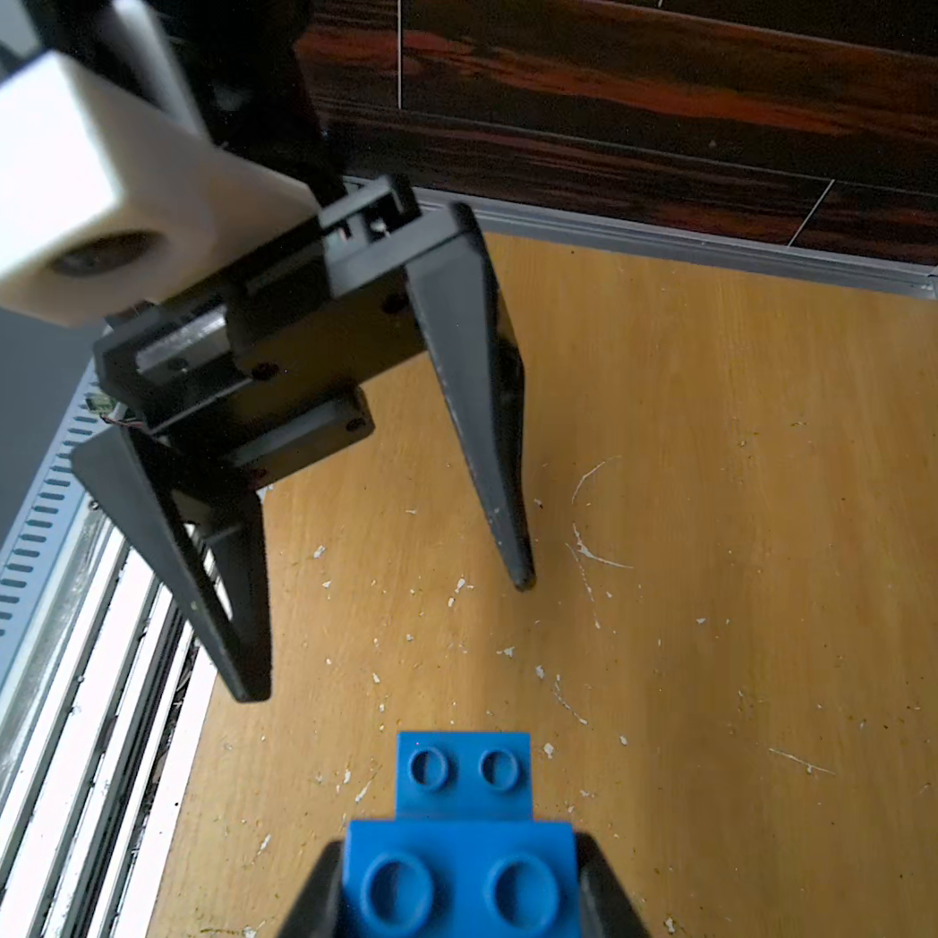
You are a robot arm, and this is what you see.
Please find the distance between the top blue brick @ <462, 925> and the gripper's fingertips. In centimeters, please. Number only.

2

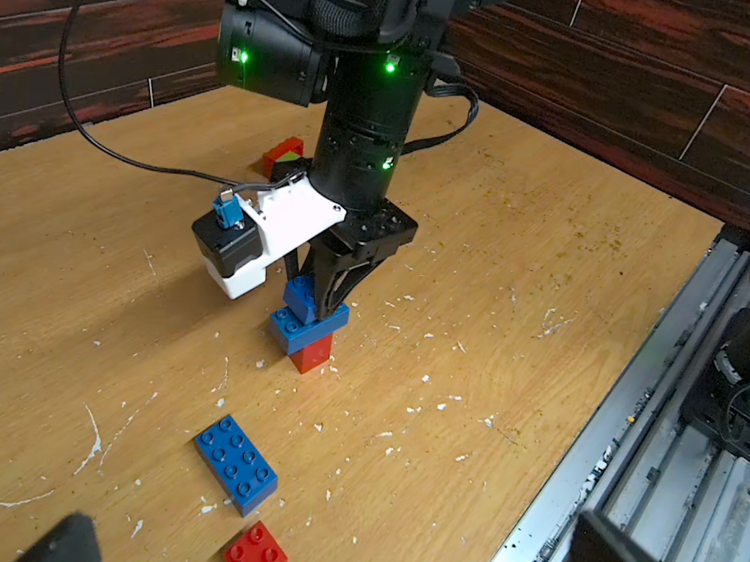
Please find the distance between the wider blue studded brick @ <311, 332> and the gripper's fingertips. In centimeters, please. Number only.

31

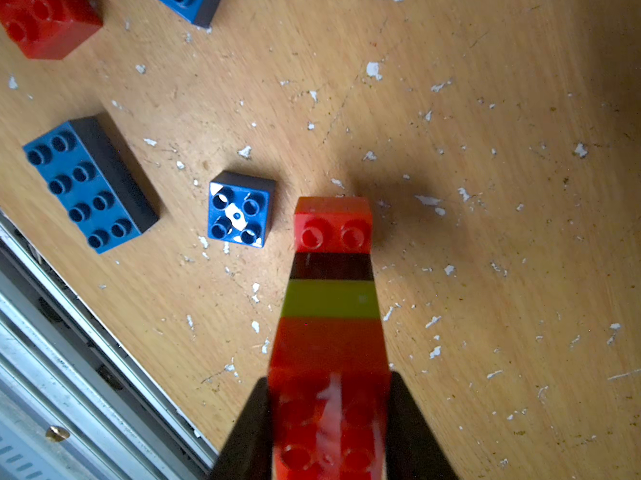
Please find the distance between the blue square brick @ <239, 211> and the gripper's fingertips. In centimeters, please. Number only.

10

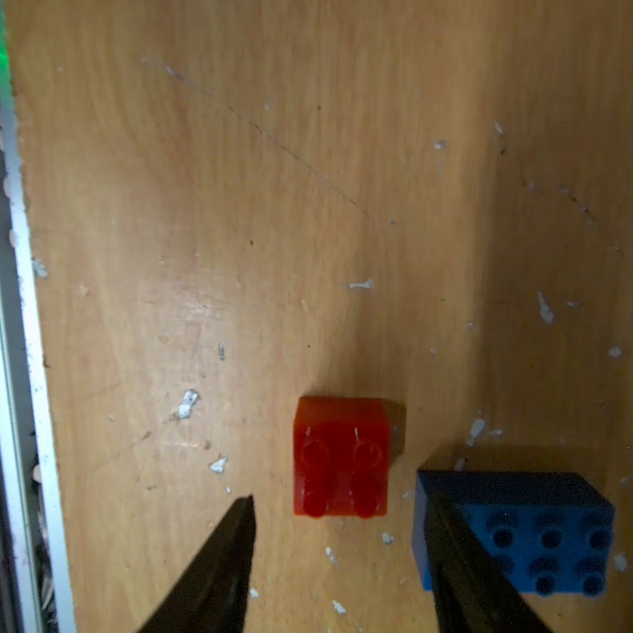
Please find the distance between the small red lego brick @ <341, 457> and the gripper's fingertips. In centimeters, please. Number only.

2

